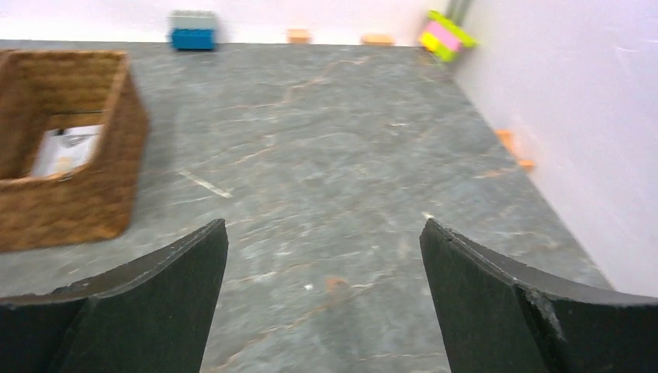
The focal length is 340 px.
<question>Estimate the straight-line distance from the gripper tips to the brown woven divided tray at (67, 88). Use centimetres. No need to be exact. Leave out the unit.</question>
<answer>38</answer>
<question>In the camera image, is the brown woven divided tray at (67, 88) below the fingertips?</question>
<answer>no</answer>
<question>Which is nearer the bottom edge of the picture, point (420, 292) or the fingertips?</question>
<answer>point (420, 292)</answer>
